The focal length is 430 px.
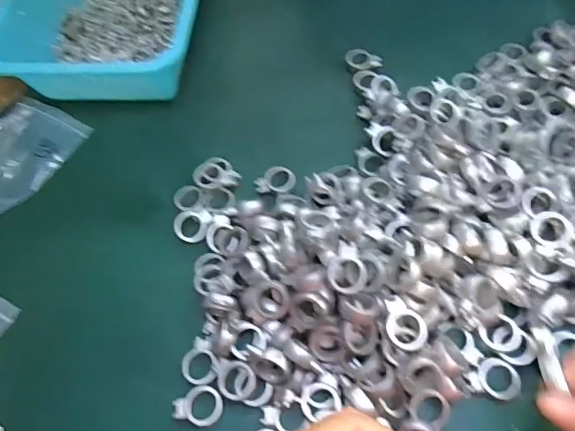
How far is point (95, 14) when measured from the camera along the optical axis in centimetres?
47.6

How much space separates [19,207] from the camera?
1.320 feet

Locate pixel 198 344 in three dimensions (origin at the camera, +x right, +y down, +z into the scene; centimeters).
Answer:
(-6.7, 9.7, 32.8)

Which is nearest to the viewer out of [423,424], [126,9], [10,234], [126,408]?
[423,424]

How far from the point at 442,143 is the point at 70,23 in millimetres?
408

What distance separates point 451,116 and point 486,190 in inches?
3.28

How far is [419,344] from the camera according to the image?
283 millimetres

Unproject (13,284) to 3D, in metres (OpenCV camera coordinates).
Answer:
(-0.235, 0.059, 0.373)

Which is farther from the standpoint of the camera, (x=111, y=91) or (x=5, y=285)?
(x=111, y=91)

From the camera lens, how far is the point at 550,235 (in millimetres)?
328

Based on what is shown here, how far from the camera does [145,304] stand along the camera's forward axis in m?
0.37

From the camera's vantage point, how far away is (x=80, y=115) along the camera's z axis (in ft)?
1.45

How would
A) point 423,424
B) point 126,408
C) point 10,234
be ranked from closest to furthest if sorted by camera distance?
point 423,424 → point 126,408 → point 10,234

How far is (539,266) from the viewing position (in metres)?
0.32

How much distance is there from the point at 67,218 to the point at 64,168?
5.1 cm

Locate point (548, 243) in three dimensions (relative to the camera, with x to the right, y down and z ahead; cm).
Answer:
(19.0, 2.0, 31.6)

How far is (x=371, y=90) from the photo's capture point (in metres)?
0.42

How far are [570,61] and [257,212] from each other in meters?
0.34

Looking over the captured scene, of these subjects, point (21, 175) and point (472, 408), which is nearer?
point (472, 408)

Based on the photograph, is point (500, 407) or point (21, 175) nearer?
point (500, 407)

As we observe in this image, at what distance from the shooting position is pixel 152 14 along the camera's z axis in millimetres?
478

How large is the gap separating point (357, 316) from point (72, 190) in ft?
0.96

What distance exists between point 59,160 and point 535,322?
1.404ft
